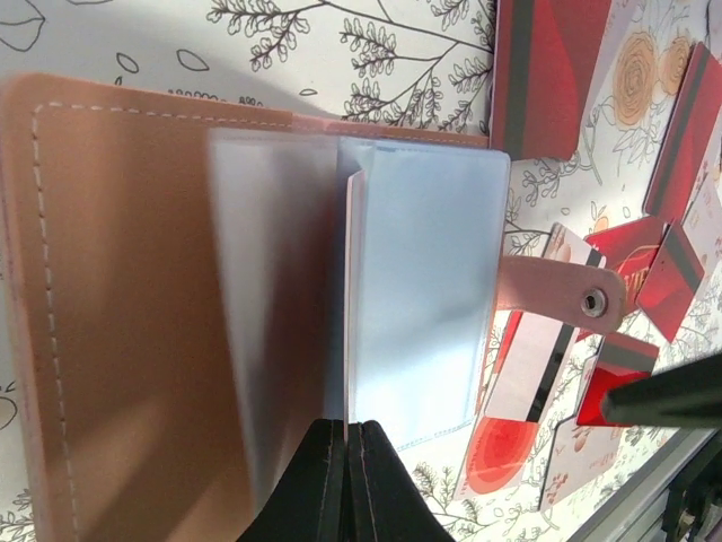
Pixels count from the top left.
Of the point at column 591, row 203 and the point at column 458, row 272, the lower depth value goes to the point at column 458, row 272.
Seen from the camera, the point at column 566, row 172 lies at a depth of 8 inches.
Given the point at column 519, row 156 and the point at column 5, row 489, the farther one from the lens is the point at column 519, row 156.
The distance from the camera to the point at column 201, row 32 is 4 inches.
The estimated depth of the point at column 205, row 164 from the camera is 4 inches.
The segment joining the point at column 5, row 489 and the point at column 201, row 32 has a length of 4 inches.
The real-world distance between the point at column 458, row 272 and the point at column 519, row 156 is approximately 2 inches.
